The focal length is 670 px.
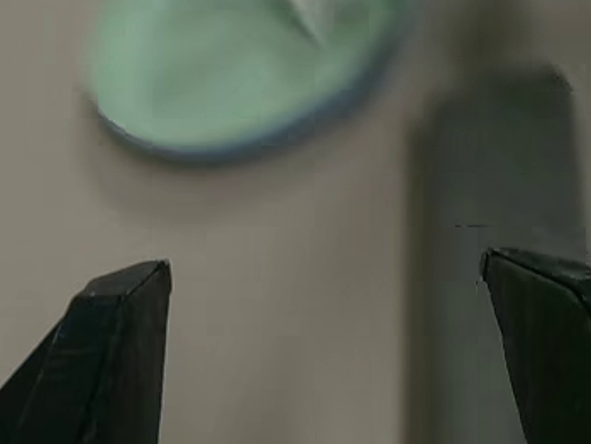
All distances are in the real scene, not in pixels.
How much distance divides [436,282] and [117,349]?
197 mm

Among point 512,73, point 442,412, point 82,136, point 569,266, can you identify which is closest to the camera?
point 569,266

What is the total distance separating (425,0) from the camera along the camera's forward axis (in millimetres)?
337

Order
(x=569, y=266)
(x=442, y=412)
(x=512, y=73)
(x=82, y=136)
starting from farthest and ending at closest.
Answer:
(x=82, y=136) > (x=512, y=73) > (x=442, y=412) > (x=569, y=266)

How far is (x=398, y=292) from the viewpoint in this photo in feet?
0.886

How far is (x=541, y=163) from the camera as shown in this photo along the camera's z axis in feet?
0.838

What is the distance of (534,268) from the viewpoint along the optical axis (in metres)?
0.091

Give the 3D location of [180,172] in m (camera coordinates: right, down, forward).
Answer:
(-0.060, -0.026, 0.344)

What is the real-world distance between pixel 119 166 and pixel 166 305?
278 millimetres

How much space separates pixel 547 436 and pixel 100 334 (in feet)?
0.184

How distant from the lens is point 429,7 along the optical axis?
33.5 centimetres

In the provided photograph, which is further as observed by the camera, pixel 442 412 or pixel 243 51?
pixel 243 51

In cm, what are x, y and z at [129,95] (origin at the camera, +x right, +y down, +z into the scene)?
(-9.2, -7.0, 36.2)

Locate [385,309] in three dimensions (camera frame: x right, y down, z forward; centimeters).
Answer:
(3.5, 3.4, 26.7)

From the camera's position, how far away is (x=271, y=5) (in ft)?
1.191

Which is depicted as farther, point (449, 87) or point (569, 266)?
point (449, 87)

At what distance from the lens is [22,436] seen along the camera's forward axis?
62 mm

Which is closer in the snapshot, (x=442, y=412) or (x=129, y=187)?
(x=442, y=412)

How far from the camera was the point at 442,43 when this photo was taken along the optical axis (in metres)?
0.320

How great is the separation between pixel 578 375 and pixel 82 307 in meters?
0.057

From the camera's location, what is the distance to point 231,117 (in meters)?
0.332
